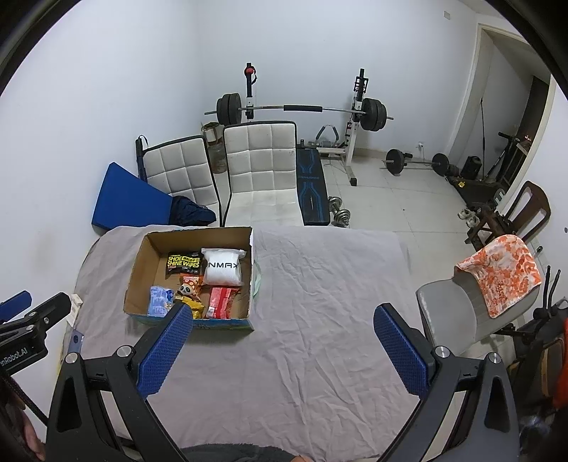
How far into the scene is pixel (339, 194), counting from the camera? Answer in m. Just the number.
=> 1.934
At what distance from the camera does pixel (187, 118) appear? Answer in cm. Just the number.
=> 146.8
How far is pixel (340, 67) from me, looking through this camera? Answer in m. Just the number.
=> 1.531
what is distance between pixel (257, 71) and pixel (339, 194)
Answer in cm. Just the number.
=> 142.6
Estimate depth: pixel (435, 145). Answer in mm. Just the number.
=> 2123
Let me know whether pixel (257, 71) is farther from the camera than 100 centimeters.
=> Yes.
